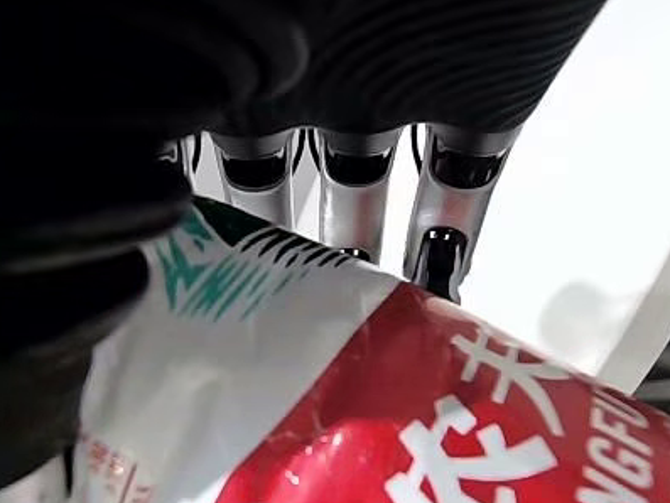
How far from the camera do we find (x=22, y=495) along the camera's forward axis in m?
0.058

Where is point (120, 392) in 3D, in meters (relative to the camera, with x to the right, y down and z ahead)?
(-0.034, 0.022, 0.076)

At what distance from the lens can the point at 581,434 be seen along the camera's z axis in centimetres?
7.0

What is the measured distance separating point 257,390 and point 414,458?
24 millimetres

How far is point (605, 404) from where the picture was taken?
7.6 cm

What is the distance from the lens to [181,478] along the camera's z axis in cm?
6.9

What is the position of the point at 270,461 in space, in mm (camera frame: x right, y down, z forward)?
(-9, 29, 68)

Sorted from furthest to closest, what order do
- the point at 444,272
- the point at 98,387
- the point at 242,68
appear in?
1. the point at 444,272
2. the point at 98,387
3. the point at 242,68

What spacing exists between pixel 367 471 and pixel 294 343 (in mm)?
22

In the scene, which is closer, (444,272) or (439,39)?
(439,39)

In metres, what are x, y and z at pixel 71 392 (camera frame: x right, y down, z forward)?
(-0.032, 0.017, 0.060)

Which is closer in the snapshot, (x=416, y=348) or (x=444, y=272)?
(x=416, y=348)

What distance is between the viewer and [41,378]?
0.175ft

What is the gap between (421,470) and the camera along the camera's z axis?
0.217 ft

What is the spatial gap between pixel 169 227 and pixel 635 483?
0.223 feet

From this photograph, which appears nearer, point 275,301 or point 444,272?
point 275,301

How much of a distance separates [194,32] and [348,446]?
0.053 metres

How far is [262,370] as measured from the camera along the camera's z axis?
0.076 metres

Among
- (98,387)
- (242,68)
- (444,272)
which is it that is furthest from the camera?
(444,272)

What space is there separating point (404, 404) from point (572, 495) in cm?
2.4

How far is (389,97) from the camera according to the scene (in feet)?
0.263

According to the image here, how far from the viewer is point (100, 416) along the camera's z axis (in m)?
0.075
